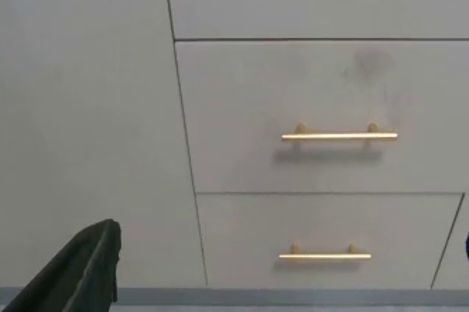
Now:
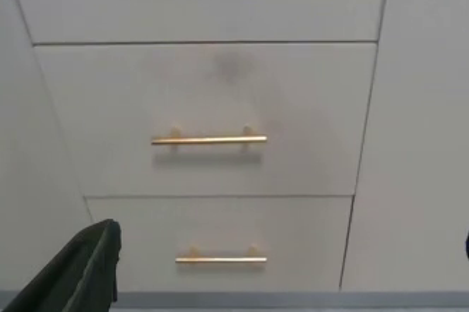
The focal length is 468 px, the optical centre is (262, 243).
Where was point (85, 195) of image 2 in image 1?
[193, 189]
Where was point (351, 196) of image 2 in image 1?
[461, 195]
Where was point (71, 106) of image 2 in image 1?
[201, 100]
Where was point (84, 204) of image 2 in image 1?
[189, 197]
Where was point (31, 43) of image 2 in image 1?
[173, 38]
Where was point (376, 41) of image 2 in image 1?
out of view
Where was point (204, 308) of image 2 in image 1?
[289, 304]
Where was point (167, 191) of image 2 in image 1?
[276, 186]
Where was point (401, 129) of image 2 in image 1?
out of view
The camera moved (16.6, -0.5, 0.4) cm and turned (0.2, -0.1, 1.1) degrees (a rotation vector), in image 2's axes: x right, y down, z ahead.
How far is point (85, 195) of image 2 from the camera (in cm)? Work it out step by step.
In image 1: (193, 189)
Lens distortion: small
With the camera's turn undone = (193, 189) rotated by (-0.2, 0.1, -1.1) degrees = (193, 192)
Parallax in x = 193 - 85 = 108 px
Pixels from centre = 193 - 262 = -69 px
Depth = (focal length * move right - pixels from centre * move ahead) / parallax = (468 * 16.6 - (-69) * 0.4) / 108 = (7768.8 - (-27.6)) / 108 = 7796.4 / 108 = 72.2 cm
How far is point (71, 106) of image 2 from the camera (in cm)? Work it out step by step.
In image 1: (201, 100)
Lens distortion: small
With the camera's turn undone = (201, 100) rotated by (-0.2, 0.1, -1.1) degrees = (199, 103)
Parallax in x = 199 - 71 = 128 px
Pixels from centre = 199 - 262 = -63 px
Depth = (focal length * move right - pixels from centre * move ahead) / parallax = (468 * 16.6 - (-63) * 0.4) / 128 = (7768.8 - (-25.2)) / 128 = 7794 / 128 = 60.9 cm
